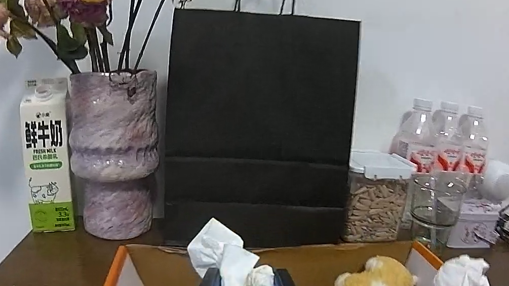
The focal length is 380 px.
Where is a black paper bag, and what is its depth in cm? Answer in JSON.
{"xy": [262, 129], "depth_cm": 50.3}
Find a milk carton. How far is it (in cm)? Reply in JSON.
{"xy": [47, 170], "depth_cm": 50.9}
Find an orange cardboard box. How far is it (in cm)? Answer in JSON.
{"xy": [113, 276], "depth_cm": 31.0}
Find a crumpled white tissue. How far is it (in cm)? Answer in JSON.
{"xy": [222, 246], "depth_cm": 17.1}
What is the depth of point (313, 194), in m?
0.530
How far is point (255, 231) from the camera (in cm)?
53.8
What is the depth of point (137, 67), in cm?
56.4
